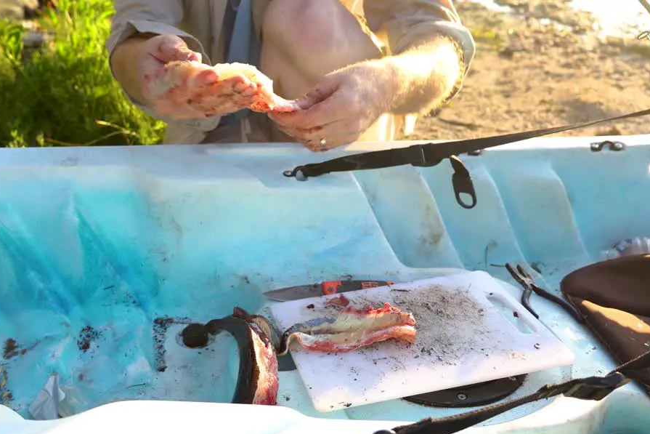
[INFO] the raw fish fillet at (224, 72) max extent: 0.18 m
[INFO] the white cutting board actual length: 0.34 m
